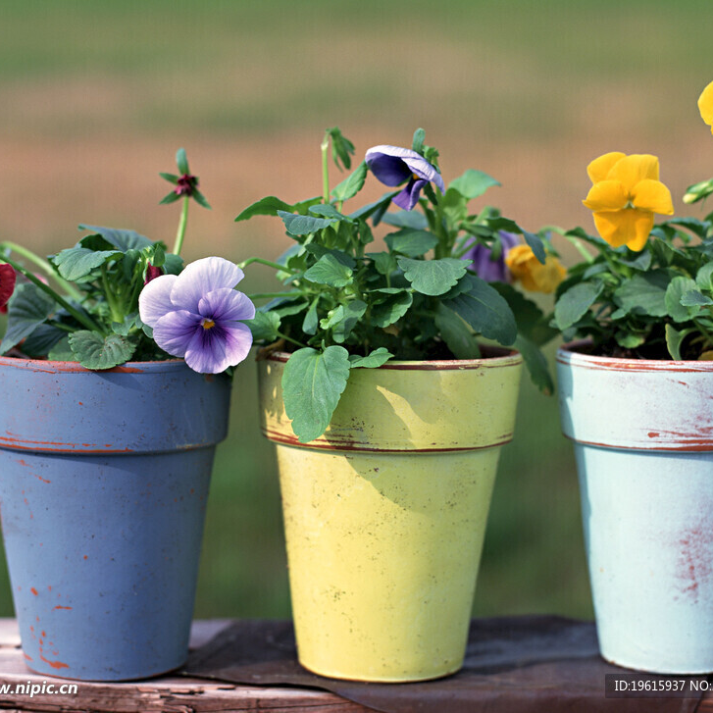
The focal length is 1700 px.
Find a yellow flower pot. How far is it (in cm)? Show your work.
Location: (391, 511)
Edges: (359, 680), (422, 364)
Apparent span = sqrt((422 - 359)^2 + (680 - 364)^2) = 322 px
Physical span: about 12.3 cm
Distance from the camera = focal length * physical span / apparent span = 1700 * 12.3 / 322 = 64.9 cm
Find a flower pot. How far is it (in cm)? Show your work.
Location: (101, 505)
Edges: (85, 370), (119, 680)
Apparent span = sqrt((119 - 85)^2 + (680 - 370)^2) = 312 px
Physical span: about 11.9 cm
Distance from the camera = focal length * physical span / apparent span = 1700 * 11.9 / 312 = 64.8 cm
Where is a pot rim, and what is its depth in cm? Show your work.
Location: (439, 365)
Edges: (260, 359), (522, 359)
Apparent span = 522 - 260 = 262 px
Physical span: about 9.9 cm
Distance from the camera = focal length * physical span / apparent span = 1700 * 9.9 / 262 = 64.2 cm
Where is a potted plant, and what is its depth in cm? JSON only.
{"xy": [690, 391], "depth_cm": 63.8}
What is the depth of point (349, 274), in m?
0.631
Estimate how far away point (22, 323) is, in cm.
64.9
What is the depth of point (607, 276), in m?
0.679
